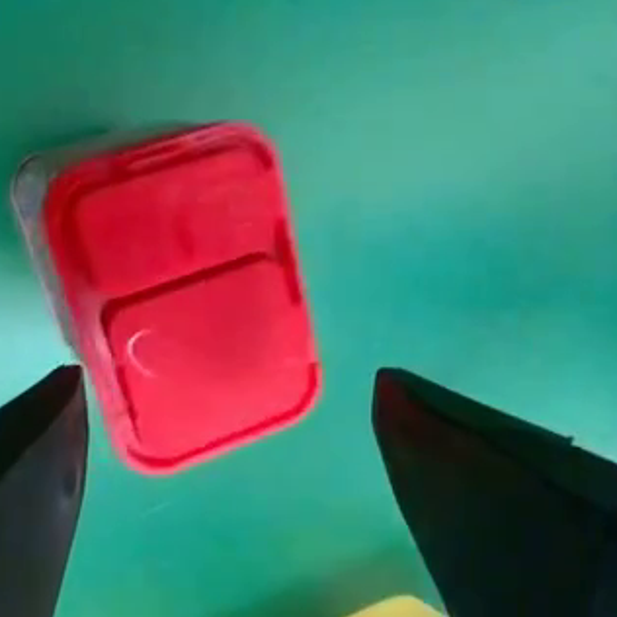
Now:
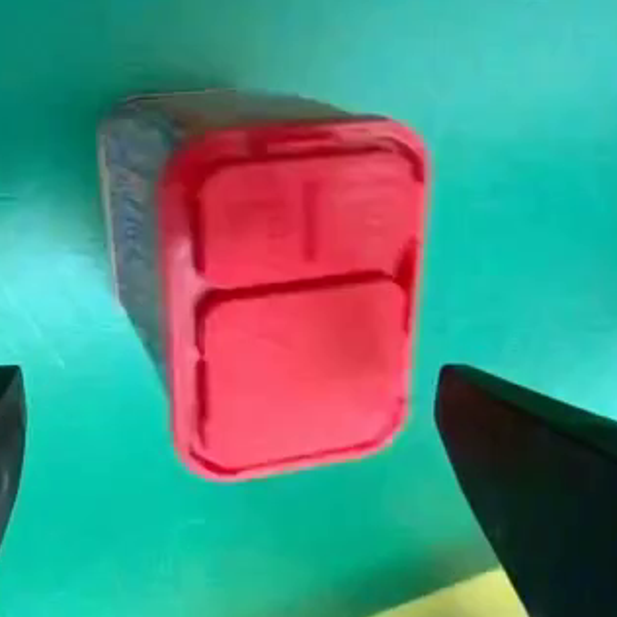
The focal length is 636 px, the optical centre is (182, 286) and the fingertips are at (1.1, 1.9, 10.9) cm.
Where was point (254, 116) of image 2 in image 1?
[113, 144]
